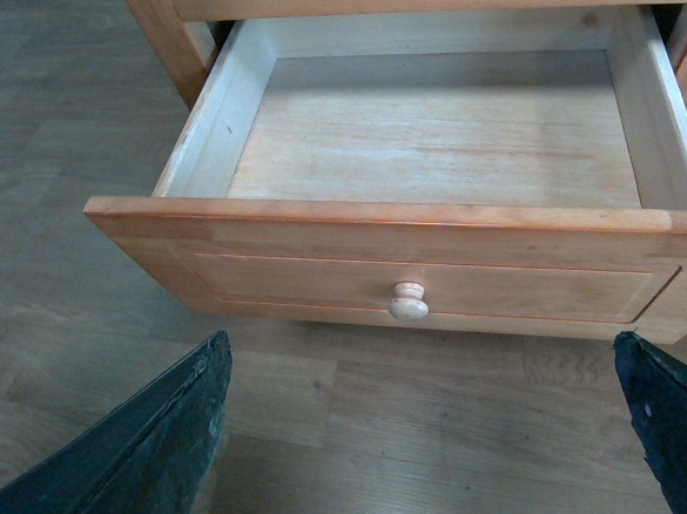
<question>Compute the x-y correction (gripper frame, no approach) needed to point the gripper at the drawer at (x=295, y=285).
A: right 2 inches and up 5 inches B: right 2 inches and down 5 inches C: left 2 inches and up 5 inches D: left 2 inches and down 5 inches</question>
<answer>D</answer>
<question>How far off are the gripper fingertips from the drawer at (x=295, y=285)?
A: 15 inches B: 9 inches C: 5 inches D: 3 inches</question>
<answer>B</answer>
